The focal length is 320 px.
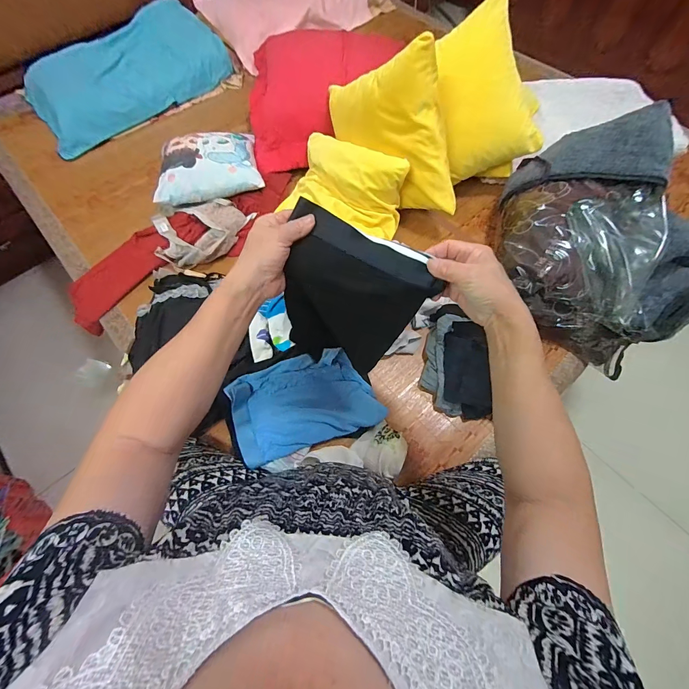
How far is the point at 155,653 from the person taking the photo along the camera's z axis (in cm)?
18.0

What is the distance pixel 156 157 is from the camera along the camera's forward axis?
108.2 centimetres

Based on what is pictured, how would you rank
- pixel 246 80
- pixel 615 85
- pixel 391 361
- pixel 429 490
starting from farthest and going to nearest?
pixel 246 80, pixel 615 85, pixel 391 361, pixel 429 490

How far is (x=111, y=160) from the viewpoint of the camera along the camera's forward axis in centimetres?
105.7

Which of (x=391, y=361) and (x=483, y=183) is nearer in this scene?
(x=391, y=361)

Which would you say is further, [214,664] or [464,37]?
[464,37]

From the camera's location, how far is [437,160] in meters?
0.75

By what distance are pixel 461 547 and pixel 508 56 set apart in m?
1.06

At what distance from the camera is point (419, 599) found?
23.2 centimetres

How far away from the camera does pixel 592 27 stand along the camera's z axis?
1560 mm

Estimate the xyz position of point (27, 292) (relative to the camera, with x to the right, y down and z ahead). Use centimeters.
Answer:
(-136.6, -22.3, 136.4)

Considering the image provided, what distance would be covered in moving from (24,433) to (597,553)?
6.875 ft

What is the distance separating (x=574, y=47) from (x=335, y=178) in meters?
1.85

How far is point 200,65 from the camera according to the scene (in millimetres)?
1134

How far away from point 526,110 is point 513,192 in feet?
0.63

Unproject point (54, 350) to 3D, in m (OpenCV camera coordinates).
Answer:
(-1.358, 0.029, 1.483)

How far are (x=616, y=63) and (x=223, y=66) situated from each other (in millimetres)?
1860

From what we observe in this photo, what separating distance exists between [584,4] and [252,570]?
2.56 meters

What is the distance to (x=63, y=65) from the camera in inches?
42.24

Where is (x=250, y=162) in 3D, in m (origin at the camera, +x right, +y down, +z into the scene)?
(-0.271, -0.522, 0.910)

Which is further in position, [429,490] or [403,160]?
[403,160]

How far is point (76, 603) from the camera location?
7.47 inches

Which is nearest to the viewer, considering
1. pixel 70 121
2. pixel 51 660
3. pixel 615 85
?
pixel 51 660
